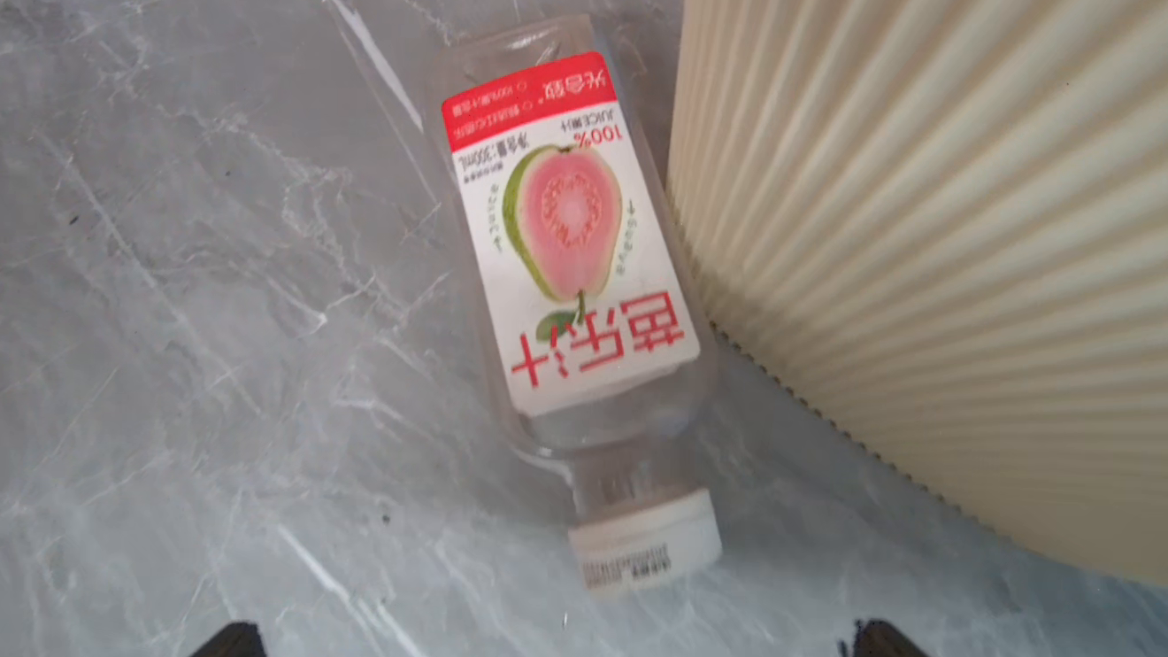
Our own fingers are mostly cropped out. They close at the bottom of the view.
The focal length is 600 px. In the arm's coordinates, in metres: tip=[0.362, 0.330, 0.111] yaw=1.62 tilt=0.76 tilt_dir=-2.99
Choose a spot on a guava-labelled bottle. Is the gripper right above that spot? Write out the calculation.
Guava-labelled bottle: pixel (589, 319)
Spot straight below the gripper: (575, 576)
Error right in the picture ≈ 0.007 m
Error up in the picture ≈ 0.065 m
Picture right, in the arm's axes = (cos(yaw), sin(yaw)) = (cos(1.62), sin(1.62)) = (-0.049, 0.999)
Picture up, in the arm's axes = (-sin(yaw), cos(yaw)) = (-0.999, -0.049)
Move = error right · picture right + error up · picture up = 0.007 · (-0.049, 0.999) + 0.065 · (-0.999, -0.049) = (-0.065, 0.004) m
New position = tip + move = (0.362, 0.330) + (-0.065, 0.004) = (0.297, 0.334) m
Distance to move = √((-0.065)² + 0.004²) = 0.065 m
Lined up (within 0.02 m)? 0.065 ≥ 0.02, so no
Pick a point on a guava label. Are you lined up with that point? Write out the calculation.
Guava label: pixel (566, 230)
Spot straight below the gripper: (575, 576)
Error right in the picture ≈ 0.001 m
Error up in the picture ≈ 0.088 m
Picture right, in the arm's axes = (cos(yaw), sin(yaw)) = (cos(1.62), sin(1.62)) = (-0.049, 0.999)
Picture up, in the arm's axes = (-sin(yaw), cos(yaw)) = (-0.999, -0.049)
Move = error right · picture right + error up · picture up = 0.001 · (-0.049, 0.999) + 0.088 · (-0.999, -0.049) = (-0.088, -0.003) m
New position = tip + move = (0.362, 0.330) + (-0.088, -0.003) = (0.274, 0.327) m
Distance to move = √((-0.088)² + (-0.003)²) = 0.088 m
Lined up (within 0.02 m)? 0.088 ≥ 0.02, so no
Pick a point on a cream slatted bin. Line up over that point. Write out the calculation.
Cream slatted bin: pixel (1049, 145)
Spot straight below the gripper: (575, 576)
Error right in the picture ≈ 0.058 m
Error up in the picture ≈ 0.056 m
Picture right, in the arm's axes = (cos(yaw), sin(yaw)) = (cos(1.62), sin(1.62)) = (-0.049, 0.999)
Picture up, in the arm's axes = (-sin(yaw), cos(yaw)) = (-0.999, -0.049)
Move = error right · picture right + error up · picture up = 0.058 · (-0.049, 0.999) + 0.056 · (-0.999, -0.049) = (-0.059, 0.055) m
New position = tip + move = (0.362, 0.330) + (-0.059, 0.055) = (0.303, 0.385) m
Distance to move = √((-0.059)² + 0.055²) = 0.081 m
Lined up to begin with (within 0.02 m)? 0.081 ≥ 0.02, so no
